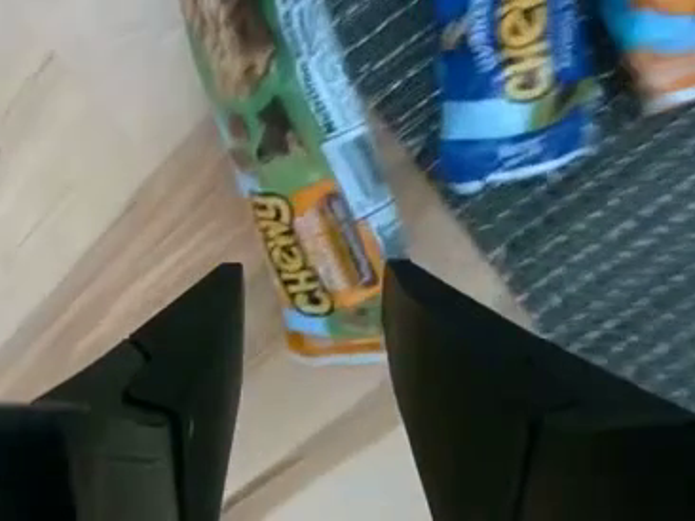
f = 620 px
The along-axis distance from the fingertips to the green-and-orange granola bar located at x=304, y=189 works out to 4 cm.
